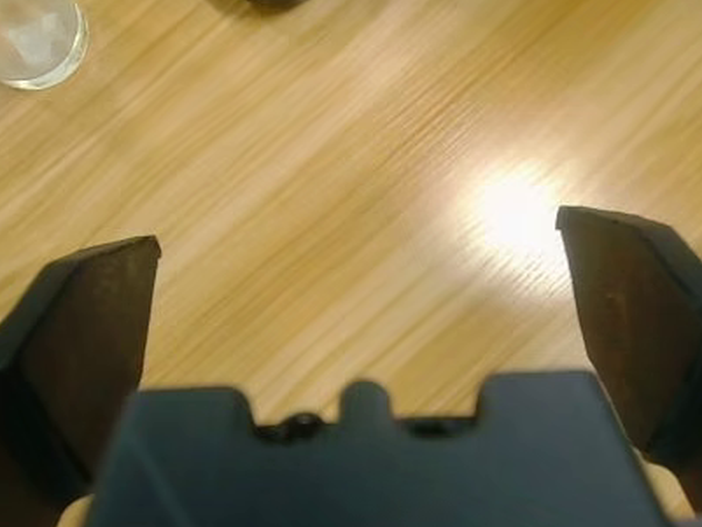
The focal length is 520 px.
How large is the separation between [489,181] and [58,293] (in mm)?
269

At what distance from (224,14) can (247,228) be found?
0.13m

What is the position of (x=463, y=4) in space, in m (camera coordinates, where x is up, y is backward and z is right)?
(0.158, -0.319, 0.068)

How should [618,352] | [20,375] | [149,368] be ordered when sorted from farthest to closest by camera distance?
[149,368] → [618,352] → [20,375]

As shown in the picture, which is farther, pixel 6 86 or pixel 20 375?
pixel 6 86

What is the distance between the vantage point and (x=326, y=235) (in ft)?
1.01

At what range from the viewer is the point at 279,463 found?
0.05 m

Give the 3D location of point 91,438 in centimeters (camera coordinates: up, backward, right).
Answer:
(-3.0, -8.8, -4.4)

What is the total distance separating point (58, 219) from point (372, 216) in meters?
0.18

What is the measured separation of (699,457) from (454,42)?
11.36 inches

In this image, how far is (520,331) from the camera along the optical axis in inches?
12.15

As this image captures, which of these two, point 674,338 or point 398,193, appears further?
point 398,193

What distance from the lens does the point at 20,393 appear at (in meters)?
0.07

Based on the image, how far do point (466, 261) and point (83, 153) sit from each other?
234mm

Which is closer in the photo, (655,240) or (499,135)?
(655,240)

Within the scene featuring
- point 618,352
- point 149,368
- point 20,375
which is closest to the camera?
point 20,375

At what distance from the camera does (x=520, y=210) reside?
0.31 m

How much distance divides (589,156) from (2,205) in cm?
34.8

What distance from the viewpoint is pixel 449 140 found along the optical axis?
31.4 centimetres

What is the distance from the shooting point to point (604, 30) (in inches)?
12.64

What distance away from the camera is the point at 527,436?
0.171ft

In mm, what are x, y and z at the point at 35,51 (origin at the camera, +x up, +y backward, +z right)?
(110, -274, -164)

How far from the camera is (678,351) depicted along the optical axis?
0.08 metres
